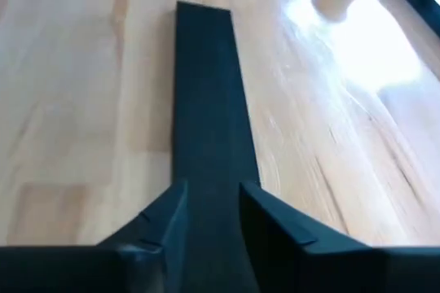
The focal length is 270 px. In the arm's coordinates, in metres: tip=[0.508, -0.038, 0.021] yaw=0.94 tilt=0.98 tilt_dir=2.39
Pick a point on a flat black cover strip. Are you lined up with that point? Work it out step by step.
Flat black cover strip: pixel (206, 105)
Spot straight below the gripper: (197, 220)
Error right in the picture ≈ 0.007 m
Error up in the picture ≈ 0.079 m
Picture right, in the arm's axes = (cos(yaw), sin(yaw)) = (cos(0.94), sin(0.94)) = (0.590, 0.808)
Picture up, in the arm's axes = (-sin(yaw), cos(yaw)) = (-0.808, 0.590)
Move = error right × picture right + error up × picture up = 0.007 × (0.590, 0.808) + 0.079 × (-0.808, 0.590) = (-0.060, 0.052) m
Goal = tip + move = (0.508, -0.038) + (-0.060, 0.052) = (0.448, 0.014) m
Distance to move = √((-0.060)² + 0.052²) = 0.079 m
Lined up (within 0.02 m)? 0.079 ≥ 0.02, so no
